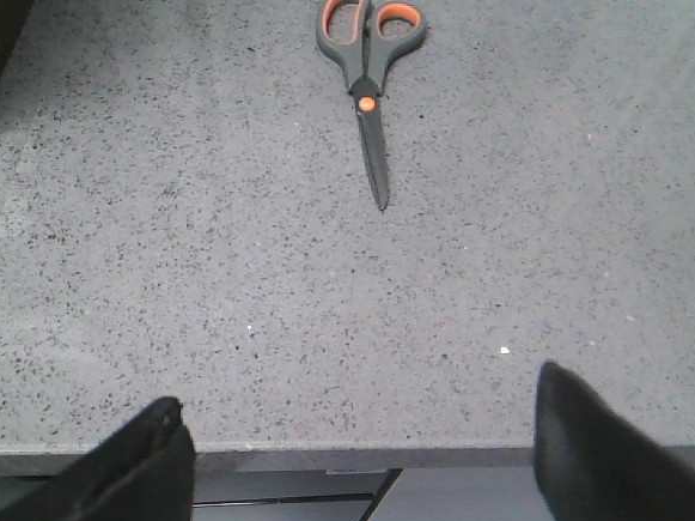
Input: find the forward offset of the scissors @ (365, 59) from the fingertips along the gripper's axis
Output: 13.1 inches
